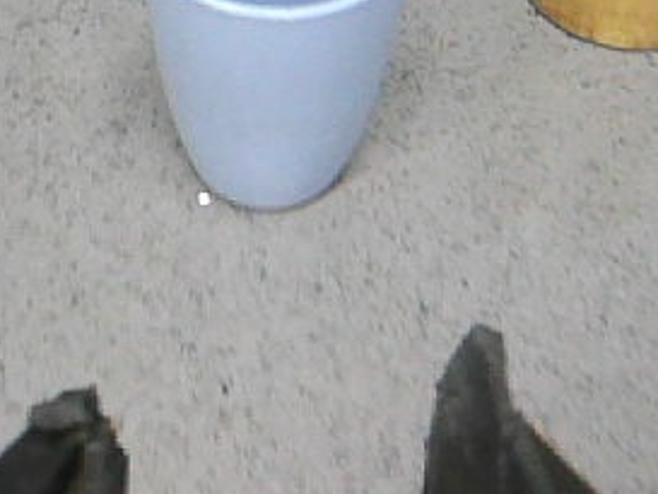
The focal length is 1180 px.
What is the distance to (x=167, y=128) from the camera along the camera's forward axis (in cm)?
41.5

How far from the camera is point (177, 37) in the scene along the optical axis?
0.325m

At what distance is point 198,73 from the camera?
332 mm

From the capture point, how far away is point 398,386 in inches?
14.22

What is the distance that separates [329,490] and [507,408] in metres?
0.241

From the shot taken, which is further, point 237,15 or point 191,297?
point 191,297

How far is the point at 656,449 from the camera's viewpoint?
355mm

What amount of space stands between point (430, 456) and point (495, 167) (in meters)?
0.292

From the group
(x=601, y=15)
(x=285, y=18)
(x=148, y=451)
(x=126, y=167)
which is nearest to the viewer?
(x=285, y=18)

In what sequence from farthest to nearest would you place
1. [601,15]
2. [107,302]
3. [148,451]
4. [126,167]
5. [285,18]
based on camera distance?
[601,15] > [126,167] > [107,302] > [148,451] > [285,18]

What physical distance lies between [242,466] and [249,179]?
3.59 inches

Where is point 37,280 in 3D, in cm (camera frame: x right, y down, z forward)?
(-9.3, 1.1, 37.5)

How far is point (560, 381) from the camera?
0.366 metres

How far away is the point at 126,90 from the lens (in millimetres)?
424

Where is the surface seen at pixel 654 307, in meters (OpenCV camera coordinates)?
(0.104, 0.019, 0.384)

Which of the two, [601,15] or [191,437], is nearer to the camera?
[191,437]

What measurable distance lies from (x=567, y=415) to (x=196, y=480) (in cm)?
11.3

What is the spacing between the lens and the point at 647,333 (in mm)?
378

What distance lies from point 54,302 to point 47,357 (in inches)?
0.78

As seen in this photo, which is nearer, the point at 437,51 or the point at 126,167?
the point at 126,167

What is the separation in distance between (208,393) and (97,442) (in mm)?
252

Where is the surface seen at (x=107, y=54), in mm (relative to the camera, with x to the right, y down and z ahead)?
(-82, -71, 433)

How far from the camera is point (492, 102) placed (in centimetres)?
43.1
